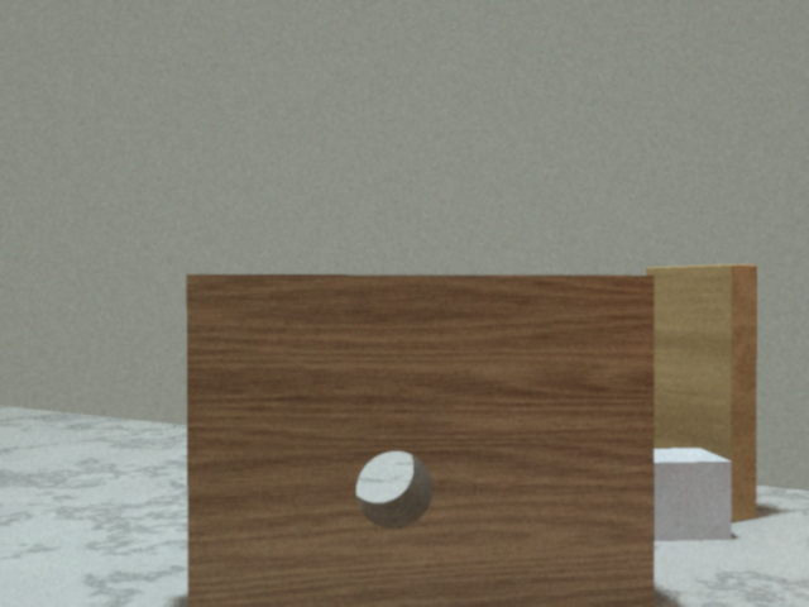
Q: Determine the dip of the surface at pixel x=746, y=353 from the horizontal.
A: About 90°.
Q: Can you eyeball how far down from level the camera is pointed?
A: About 1°.
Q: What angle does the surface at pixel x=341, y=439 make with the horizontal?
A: About 90°.
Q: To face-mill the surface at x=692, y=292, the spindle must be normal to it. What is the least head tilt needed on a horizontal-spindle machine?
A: About 0°.
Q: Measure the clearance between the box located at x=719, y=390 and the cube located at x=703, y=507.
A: About 0.010 m.
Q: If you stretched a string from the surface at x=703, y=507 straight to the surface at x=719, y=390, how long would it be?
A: About 0.072 m.
